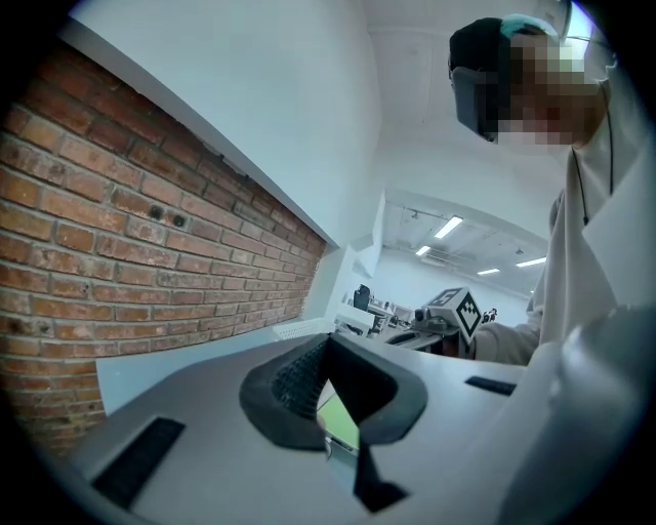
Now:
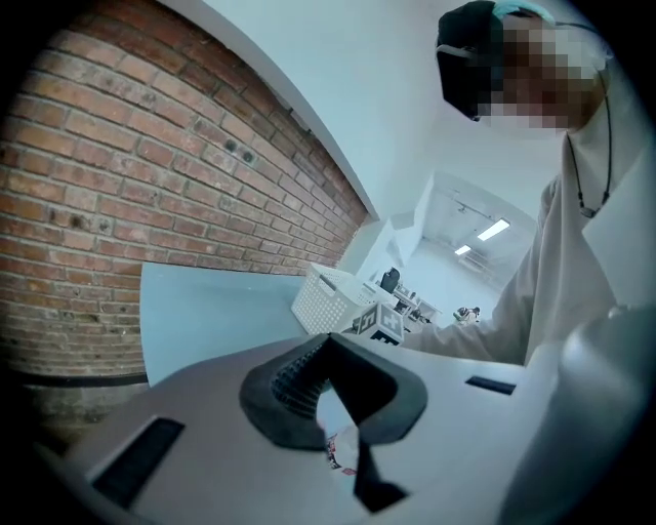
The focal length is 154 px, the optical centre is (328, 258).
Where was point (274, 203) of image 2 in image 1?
[220, 263]
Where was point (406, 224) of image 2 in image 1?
[367, 244]
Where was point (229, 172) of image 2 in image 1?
[160, 244]
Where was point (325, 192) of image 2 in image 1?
[277, 235]
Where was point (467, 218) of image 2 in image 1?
[421, 221]
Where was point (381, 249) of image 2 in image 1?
[347, 272]
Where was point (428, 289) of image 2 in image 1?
[399, 293]
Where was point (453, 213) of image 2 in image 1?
[407, 220]
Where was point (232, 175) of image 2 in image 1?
[164, 246]
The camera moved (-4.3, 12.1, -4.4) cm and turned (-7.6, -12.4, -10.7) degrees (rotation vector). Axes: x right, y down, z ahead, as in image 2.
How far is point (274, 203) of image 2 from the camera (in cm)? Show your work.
Same point in image 1: (220, 263)
Lens distortion: too large to triangulate
Estimated depth: about 62.6 cm
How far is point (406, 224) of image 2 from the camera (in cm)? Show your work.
Same point in image 1: (367, 244)
Lens distortion: small
With the camera's turn undone = (367, 244) rotated by (7.6, 12.4, 10.7) degrees = (410, 233)
Disparity in y = 233 - 224 = 9 px, too small to triangulate
Estimated depth: about 144.9 cm
